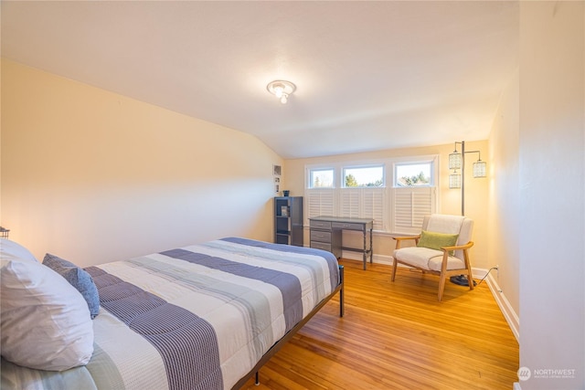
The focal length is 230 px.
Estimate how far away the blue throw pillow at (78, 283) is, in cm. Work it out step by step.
Endpoints: (46, 253), (99, 312)
Physical span ~ 40.2 cm
Span in pixels = sqrt((99 - 46)**2 + (312 - 253)**2) = 79 px
Distance from the camera = focal length * physical span / span in pixels = 230 * 40.2 / 79 = 117.0 cm
